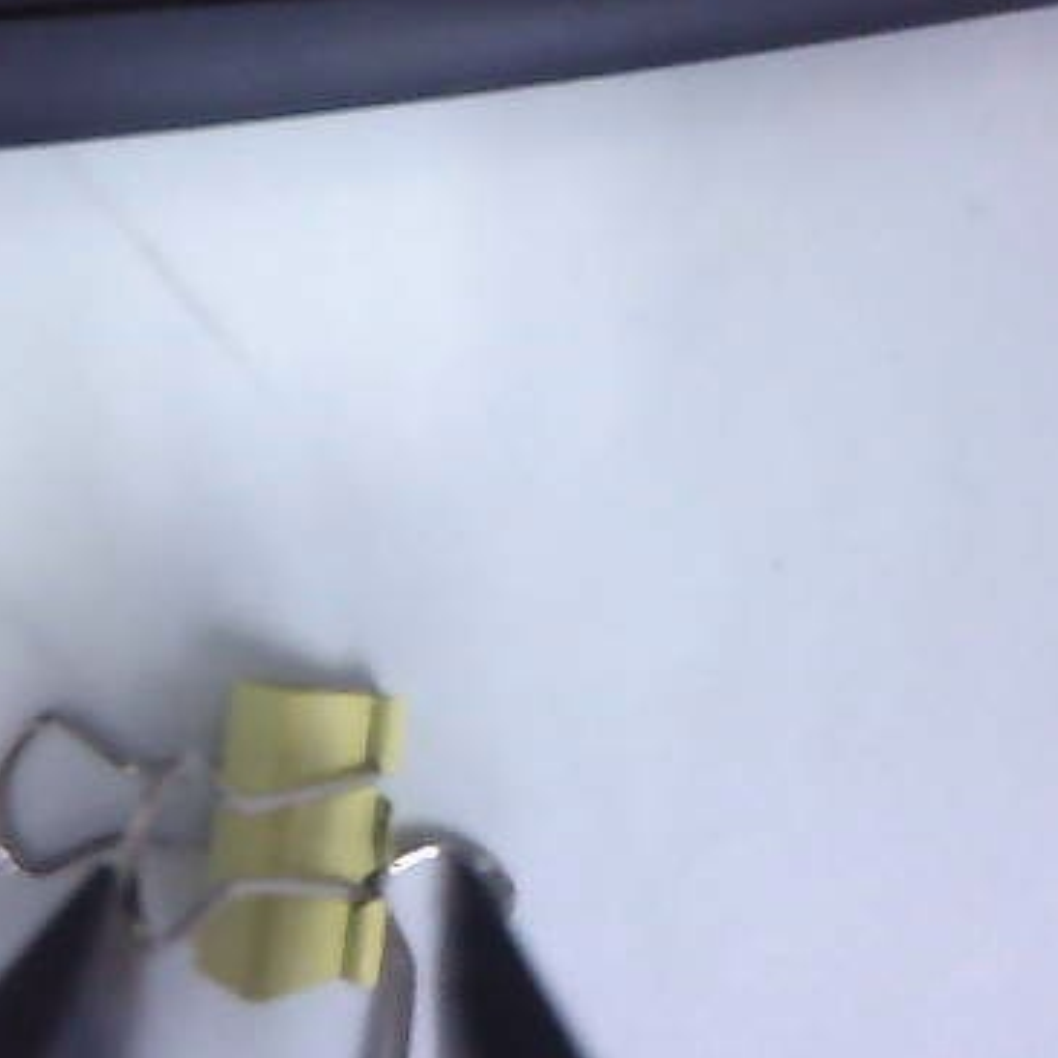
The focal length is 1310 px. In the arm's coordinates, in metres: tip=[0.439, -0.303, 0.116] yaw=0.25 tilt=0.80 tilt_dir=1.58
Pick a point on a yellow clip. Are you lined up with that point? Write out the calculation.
Yellow clip: pixel (300, 839)
Going straight down, the gripper lands at: (251, 865)
Error right in the image ≈ 0.005 m
Error up in the image ≈ 0.002 m
Image right, in the arm's axes = (cos(yaw), sin(yaw)) = (cos(0.25), sin(0.25)) = (0.969, 0.247)
Image up, in the arm's axes = (-sin(yaw), cos(yaw)) = (-0.247, 0.969)
Move = error right · image right + error up · image up = 0.005 · (0.969, 0.247) + 0.002 · (-0.247, 0.969) = (0.004, 0.003) m
New position = tip + move = (0.439, -0.303) + (0.004, 0.003) = (0.443, -0.300) m
Length of the move = √(0.004² + 0.003²) = 0.005 m
Lined up (within 0.02 m)? 0.005 < 0.02, so yes
